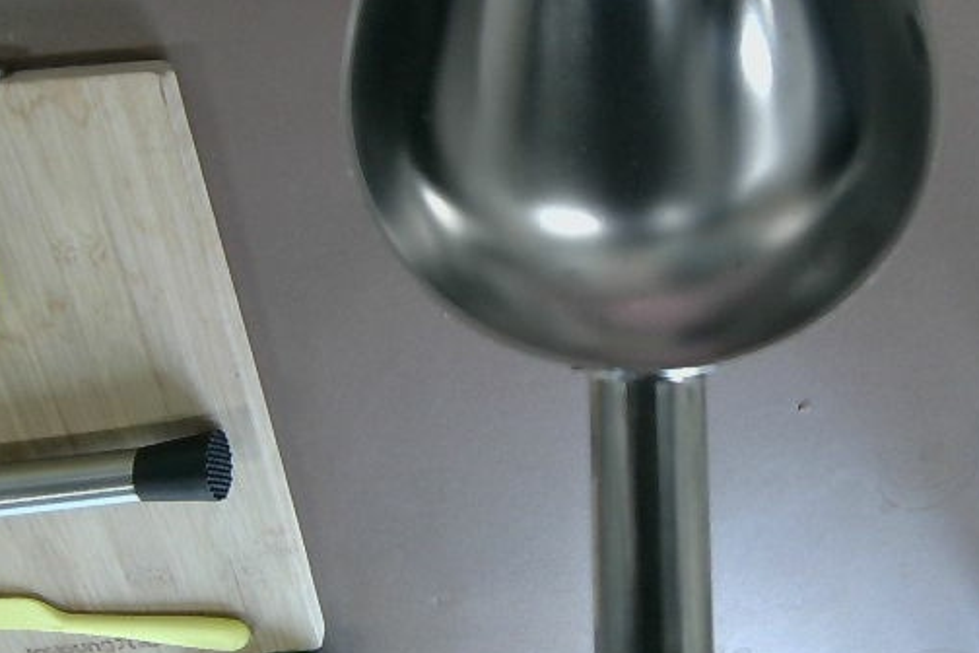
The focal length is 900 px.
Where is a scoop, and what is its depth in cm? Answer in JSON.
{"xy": [641, 63], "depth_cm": 10.3}
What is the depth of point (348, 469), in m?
0.459
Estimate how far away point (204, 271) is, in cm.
38.1
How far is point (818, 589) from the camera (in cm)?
54.0
